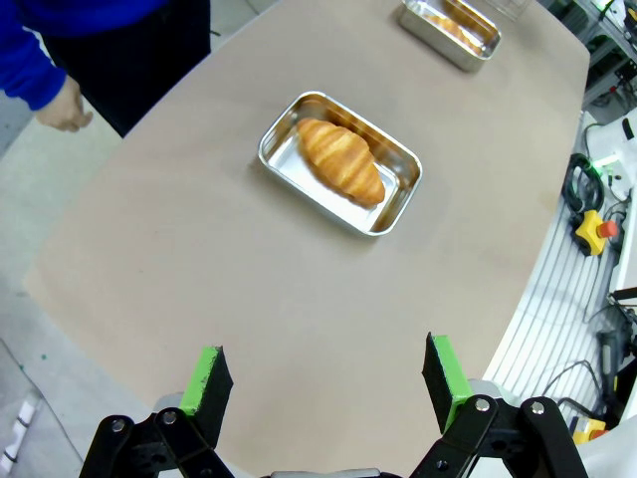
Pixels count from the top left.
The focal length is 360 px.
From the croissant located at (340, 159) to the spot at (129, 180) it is 28 cm.
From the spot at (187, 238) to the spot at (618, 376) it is 94 cm.
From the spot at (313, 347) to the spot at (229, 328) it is 10 cm.
